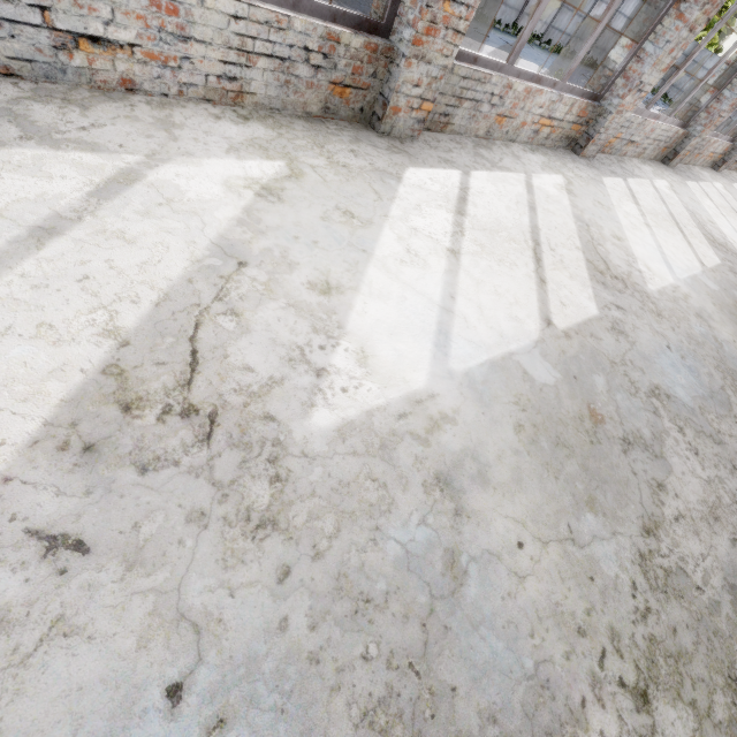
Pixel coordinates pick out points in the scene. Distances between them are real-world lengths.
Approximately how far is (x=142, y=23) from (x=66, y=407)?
8.80 ft

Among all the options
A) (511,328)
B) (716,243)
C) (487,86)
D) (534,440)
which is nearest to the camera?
(534,440)

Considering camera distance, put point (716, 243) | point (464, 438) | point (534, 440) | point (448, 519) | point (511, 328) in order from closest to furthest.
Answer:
point (448, 519) → point (464, 438) → point (534, 440) → point (511, 328) → point (716, 243)

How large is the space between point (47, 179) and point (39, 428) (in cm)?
153

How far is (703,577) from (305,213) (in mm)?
3420

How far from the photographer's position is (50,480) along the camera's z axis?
131 centimetres

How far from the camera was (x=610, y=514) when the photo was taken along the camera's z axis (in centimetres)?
217

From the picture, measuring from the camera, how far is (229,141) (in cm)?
286

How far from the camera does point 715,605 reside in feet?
6.81

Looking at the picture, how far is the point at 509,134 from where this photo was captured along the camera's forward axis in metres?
5.30

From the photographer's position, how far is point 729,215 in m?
8.34

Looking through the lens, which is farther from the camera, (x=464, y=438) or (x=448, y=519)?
(x=464, y=438)

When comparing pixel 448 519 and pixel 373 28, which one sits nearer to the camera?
pixel 448 519

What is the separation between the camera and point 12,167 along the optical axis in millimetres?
1989

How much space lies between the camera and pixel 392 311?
96.7 inches

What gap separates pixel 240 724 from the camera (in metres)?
1.15

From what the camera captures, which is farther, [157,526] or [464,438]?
[464,438]

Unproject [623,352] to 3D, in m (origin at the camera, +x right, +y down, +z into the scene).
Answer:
(2.25, -0.14, 3.25)

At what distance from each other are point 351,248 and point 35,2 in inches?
90.5

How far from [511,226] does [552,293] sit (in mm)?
949

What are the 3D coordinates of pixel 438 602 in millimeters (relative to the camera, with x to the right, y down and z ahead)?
(293, 987, 1552)

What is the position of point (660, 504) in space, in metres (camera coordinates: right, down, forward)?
(1.87, 0.87, 2.36)

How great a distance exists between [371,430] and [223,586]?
2.99 feet
